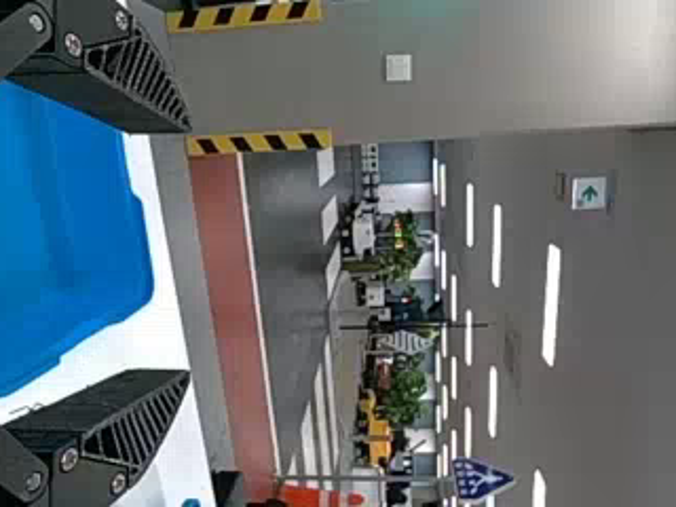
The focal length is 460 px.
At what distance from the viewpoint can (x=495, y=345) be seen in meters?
6.951

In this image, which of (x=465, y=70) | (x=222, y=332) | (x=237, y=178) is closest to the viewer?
(x=465, y=70)

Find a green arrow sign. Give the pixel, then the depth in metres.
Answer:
(588,193), 3.208 metres

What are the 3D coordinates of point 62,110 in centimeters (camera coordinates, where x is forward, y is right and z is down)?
(47.9, -28.5, -14.8)

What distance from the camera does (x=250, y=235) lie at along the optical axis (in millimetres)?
3646

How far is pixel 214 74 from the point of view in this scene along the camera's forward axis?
7.795 feet

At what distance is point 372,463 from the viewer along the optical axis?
9.163 meters

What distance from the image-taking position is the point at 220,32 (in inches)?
91.46

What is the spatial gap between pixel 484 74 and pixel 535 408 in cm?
433.2

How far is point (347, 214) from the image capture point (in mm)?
10819

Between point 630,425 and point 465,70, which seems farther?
point 630,425

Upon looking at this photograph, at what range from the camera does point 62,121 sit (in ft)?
1.579

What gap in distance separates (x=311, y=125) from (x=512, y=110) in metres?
1.020

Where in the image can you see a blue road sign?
[476,478]

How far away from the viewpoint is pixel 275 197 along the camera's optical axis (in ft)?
14.500

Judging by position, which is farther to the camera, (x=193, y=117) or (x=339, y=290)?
(x=339, y=290)

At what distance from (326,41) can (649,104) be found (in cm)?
162.6

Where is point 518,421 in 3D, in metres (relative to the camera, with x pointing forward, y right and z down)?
(5.882, 2.365, 2.200)

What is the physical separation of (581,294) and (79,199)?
13.449ft
